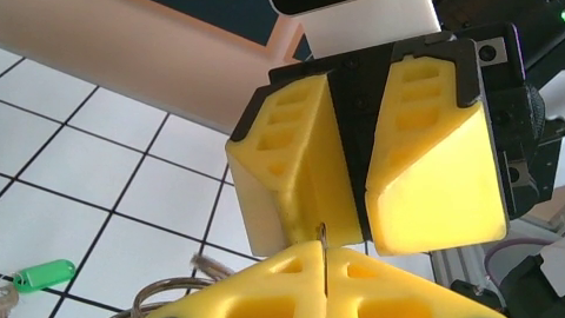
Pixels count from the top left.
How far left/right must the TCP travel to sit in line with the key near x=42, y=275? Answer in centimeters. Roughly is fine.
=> Left: 24 cm.
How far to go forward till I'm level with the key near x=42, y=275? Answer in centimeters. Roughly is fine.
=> Around 22 cm.
